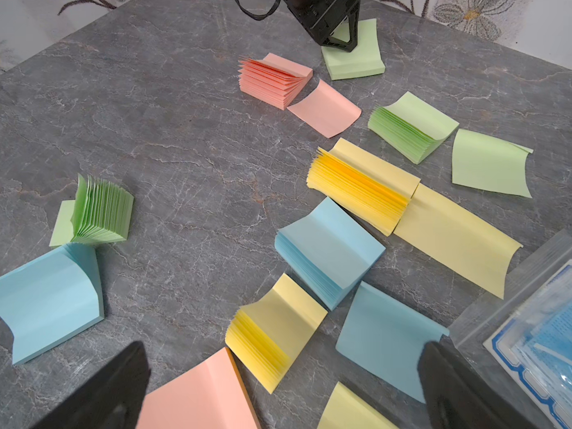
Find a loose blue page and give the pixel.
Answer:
(384, 335)

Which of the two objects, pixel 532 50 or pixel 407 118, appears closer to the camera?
pixel 407 118

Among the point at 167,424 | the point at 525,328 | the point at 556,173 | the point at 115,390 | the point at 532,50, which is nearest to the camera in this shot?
the point at 115,390

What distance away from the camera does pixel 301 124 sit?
1.229 ft

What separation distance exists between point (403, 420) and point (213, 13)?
2.086 feet

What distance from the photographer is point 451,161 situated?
334 millimetres

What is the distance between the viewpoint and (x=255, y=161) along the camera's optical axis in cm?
35.1

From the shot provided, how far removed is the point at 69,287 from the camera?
268 mm

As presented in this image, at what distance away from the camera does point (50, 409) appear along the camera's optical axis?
0.802 feet

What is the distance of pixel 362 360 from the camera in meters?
0.24

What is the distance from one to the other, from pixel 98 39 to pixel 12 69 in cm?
15.1

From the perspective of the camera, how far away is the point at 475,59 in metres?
0.41

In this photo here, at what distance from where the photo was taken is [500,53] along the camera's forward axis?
0.41 m

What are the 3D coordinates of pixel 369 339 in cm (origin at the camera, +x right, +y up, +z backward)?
(7.3, -10.2, -25.0)

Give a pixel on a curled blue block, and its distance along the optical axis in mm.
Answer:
(44,298), 261 mm

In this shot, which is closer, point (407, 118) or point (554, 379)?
point (554, 379)

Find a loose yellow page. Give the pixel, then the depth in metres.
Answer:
(345, 425), 0.225 metres

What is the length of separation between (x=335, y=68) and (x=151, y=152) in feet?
0.93

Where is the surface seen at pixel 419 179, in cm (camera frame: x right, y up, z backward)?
(14.9, 3.7, -31.1)

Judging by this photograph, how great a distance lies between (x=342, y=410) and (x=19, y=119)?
0.57 metres
